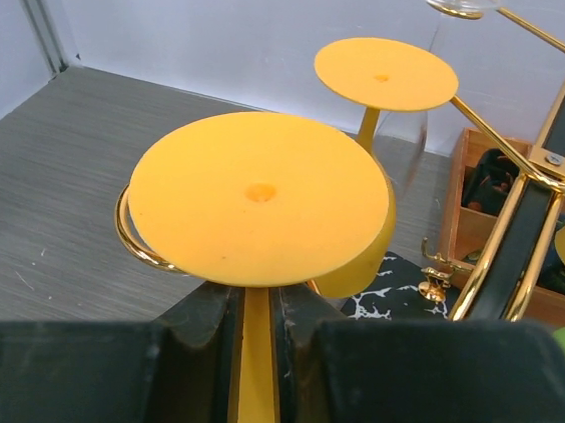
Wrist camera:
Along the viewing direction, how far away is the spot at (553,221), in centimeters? approximately 17.3 centimeters
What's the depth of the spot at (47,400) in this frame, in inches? approximately 1.2 inches
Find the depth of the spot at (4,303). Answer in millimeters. approximately 412 millimeters
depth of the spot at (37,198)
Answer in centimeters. approximately 51.2 centimeters
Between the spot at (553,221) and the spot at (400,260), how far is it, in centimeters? approximately 30.2 centimeters
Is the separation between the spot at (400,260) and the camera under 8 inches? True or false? false
